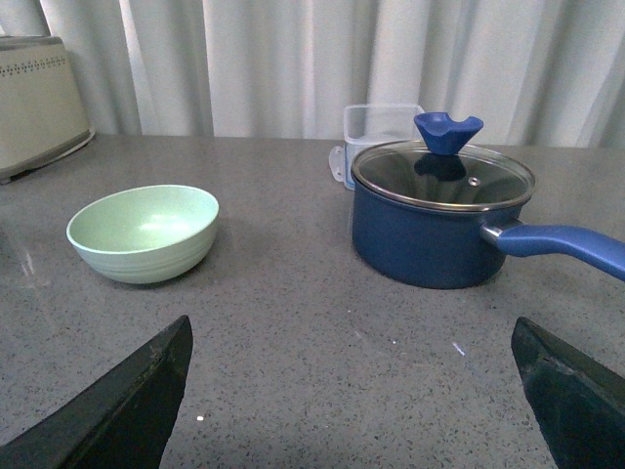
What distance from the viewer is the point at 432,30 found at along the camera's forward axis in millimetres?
661

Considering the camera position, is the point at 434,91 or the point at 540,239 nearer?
the point at 540,239

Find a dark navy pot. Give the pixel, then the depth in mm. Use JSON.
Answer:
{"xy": [439, 219], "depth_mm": 316}

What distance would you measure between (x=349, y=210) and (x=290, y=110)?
0.346m

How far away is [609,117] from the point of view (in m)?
0.724

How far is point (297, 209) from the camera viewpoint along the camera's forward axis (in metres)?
0.506

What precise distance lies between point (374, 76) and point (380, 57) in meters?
0.035

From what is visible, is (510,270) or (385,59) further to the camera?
(385,59)

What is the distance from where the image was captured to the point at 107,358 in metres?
0.291

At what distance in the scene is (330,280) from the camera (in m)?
0.374

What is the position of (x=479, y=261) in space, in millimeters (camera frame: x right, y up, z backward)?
(147, -19, -342)

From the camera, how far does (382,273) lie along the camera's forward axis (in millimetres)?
379

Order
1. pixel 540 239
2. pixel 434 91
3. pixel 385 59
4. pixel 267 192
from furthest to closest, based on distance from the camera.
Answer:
pixel 434 91 → pixel 385 59 → pixel 267 192 → pixel 540 239

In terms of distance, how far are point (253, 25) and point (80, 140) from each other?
38.7 centimetres

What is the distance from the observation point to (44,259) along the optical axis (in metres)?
0.404

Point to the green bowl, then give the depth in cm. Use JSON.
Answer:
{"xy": [145, 233], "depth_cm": 42.4}

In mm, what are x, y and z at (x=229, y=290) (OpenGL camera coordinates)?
(-78, -48, -361)

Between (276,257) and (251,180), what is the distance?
221 millimetres

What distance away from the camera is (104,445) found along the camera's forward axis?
6.5 cm
